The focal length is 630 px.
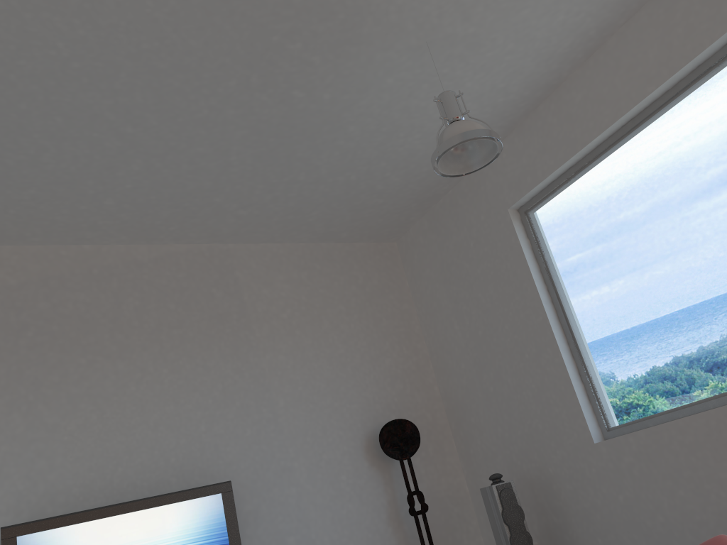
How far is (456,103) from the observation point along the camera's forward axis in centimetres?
339

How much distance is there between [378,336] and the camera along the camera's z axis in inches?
221

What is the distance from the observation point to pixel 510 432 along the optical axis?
16.1 ft

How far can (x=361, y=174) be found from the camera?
15.8 ft

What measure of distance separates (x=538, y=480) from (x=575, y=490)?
342mm

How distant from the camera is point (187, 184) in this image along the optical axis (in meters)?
4.35

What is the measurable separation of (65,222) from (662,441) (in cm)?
416

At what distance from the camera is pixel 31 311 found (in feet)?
14.4

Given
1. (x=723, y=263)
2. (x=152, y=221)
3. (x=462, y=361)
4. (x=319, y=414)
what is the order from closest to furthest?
(x=723, y=263)
(x=152, y=221)
(x=319, y=414)
(x=462, y=361)

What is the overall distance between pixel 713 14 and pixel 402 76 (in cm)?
173

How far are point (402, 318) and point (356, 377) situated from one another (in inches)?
31.6

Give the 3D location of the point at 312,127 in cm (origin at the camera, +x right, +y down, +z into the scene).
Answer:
(-34, -95, 410)

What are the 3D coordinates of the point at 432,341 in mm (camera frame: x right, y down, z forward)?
(630, 630, 5728)

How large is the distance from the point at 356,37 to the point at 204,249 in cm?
245

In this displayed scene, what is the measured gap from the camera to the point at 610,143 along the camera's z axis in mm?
4135

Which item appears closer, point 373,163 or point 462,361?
point 373,163

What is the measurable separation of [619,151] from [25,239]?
414 cm

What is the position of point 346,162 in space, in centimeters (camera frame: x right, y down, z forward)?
(-12, -81, 460)

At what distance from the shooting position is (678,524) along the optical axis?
3698mm

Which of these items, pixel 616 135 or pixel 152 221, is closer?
pixel 616 135

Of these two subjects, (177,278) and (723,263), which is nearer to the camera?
(723,263)

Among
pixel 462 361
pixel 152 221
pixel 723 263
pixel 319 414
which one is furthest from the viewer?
pixel 462 361

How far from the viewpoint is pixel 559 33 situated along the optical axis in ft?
12.6
